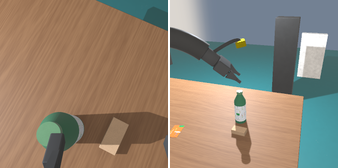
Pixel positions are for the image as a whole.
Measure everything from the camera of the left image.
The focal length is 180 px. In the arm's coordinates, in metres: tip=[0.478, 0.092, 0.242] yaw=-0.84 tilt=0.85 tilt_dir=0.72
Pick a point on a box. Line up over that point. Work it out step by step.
Box: at (113, 136)
Going straight down, the gripper lands at: (104, 128)
Offset right in the image: about 0.020 m
Offset up in the image: about -0.015 m
Image right, in the arm's axes = (cos(yaw), sin(yaw)) = (cos(-0.84), sin(-0.84)) = (0.667, -0.745)
Image up, in the arm's axes = (-sin(yaw), cos(yaw)) = (0.745, 0.667)
Move = offset right * image right + offset up * image up = 0.020 * (0.667, -0.745) + (-0.015) * (0.745, 0.667) = (0.002, -0.025) m
Target = tip + move = (0.478, 0.092) + (0.002, -0.025) = (0.480, 0.067) m
Distance to move = sqrt(0.002^2 + (-0.025)^2) = 0.025 m
Lined up already (within 0.02 m)? 0.025 >= 0.02, so no
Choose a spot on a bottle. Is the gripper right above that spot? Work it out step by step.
Bottle: at (66, 126)
Going straight down, the gripper lands at: (104, 128)
Offset right in the image: about -0.059 m
Offset up in the image: about 0.006 m
Image right, in the arm's axes = (cos(yaw), sin(yaw)) = (cos(-0.84), sin(-0.84)) = (0.667, -0.745)
Image up, in the arm's axes = (-sin(yaw), cos(yaw)) = (0.745, 0.667)
Move = offset right * image right + offset up * image up = -0.059 * (0.667, -0.745) + 0.006 * (0.745, 0.667) = (-0.035, 0.048) m
Target = tip + move = (0.478, 0.092) + (-0.035, 0.048) = (0.443, 0.140) m
Distance to move = sqrt((-0.035)^2 + 0.048^2) = 0.059 m
Lined up (within 0.02 m)? 0.059 >= 0.02, so no
